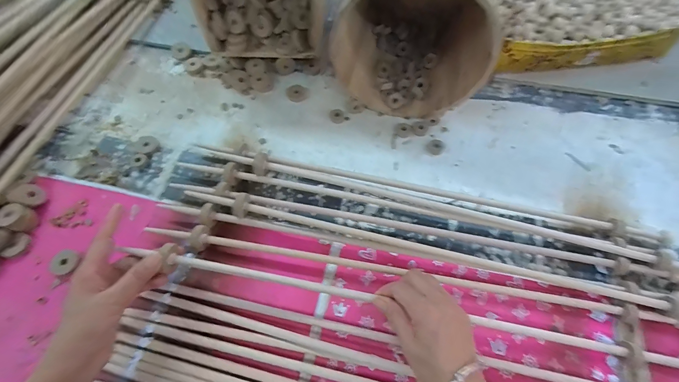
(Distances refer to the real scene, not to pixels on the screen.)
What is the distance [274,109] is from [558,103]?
0.499 m

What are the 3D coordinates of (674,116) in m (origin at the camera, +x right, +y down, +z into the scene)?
(0.563, -0.125, 0.526)

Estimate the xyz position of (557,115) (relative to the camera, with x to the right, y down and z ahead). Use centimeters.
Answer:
(37.5, -13.1, 53.7)

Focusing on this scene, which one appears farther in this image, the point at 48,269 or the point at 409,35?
the point at 409,35

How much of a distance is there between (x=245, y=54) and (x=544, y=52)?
515 mm

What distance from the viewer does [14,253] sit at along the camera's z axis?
0.442 metres

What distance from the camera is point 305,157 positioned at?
1.703 feet

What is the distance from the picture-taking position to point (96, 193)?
0.475m

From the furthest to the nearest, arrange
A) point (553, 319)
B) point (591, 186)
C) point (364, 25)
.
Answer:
point (364, 25) → point (591, 186) → point (553, 319)

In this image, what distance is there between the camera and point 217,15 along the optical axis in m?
0.522

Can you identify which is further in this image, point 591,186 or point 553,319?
point 591,186

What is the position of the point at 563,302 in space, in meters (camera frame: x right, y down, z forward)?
(0.280, 0.140, 0.392)

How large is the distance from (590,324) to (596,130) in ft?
1.040

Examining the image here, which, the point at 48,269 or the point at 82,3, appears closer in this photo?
the point at 48,269

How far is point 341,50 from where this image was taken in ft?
1.571

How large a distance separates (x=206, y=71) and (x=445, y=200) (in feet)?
1.608

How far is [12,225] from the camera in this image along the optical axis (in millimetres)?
441

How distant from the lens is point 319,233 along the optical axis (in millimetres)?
451

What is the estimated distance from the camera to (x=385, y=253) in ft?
1.432

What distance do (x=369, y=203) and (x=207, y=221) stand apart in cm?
23.5

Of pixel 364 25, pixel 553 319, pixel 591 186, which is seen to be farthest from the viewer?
pixel 364 25

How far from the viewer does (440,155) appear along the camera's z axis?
0.510m

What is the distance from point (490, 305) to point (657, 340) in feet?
0.665
